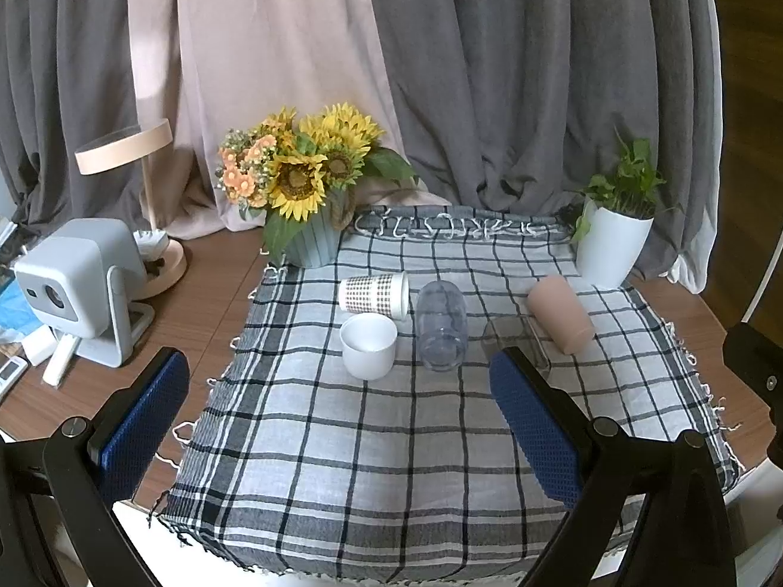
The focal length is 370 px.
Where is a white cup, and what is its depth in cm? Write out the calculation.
Location: (368, 337)
Endpoints: (368, 313), (368, 380)
Size in the image = 380 − 313 = 67 px
Actual size ≈ 8.4 cm
Distance = focal length × actual size ÷ size in the image = 370 × 8.4 ÷ 67 = 46.4 cm
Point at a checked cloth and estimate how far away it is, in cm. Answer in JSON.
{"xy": [312, 469], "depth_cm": 33.4}
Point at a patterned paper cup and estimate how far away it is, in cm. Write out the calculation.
Location: (384, 294)
Endpoints: (338, 301), (408, 294)
Size in the image = √((408 − 338)² + (301 − 294)²) = 70 px
Actual size ≈ 10.1 cm
Distance = focal length × actual size ÷ size in the image = 370 × 10.1 ÷ 70 = 53.4 cm
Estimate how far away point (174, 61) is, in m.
0.617
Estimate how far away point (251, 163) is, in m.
0.487
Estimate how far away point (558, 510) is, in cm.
24.9
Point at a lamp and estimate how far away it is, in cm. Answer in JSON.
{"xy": [132, 143], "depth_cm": 47.2}
